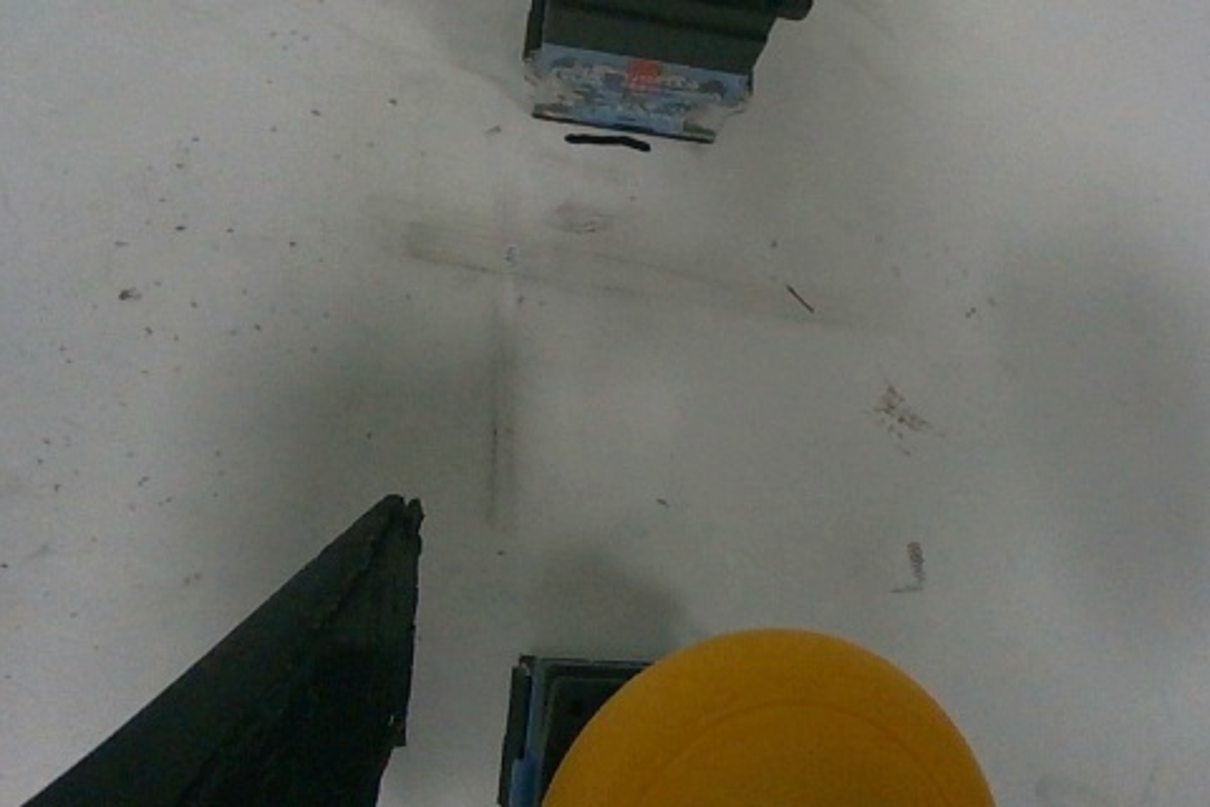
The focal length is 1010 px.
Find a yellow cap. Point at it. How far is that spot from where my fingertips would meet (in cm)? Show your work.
Where the fingertips would meet: pixel (783, 499), depth ≈ 10.0 cm
Yellow cap: pixel (762, 747), depth ≈ 7.7 cm
Forward = object depth - fingertip depth = 7.7 - 10.0 = -2.3 cm
Right of the fingertips ≈ -0.3 cm
Down from the fingertips ≈ 1.4 cm
Distance = sqrt(forward^2 + right^2 + down^2) = sqrt((-2.3)^2 + (-0.3)^2 + 1.4^2) = 2.7 cm
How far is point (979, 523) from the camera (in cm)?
17.0
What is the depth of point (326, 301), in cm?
15.7
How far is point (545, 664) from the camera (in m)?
0.135
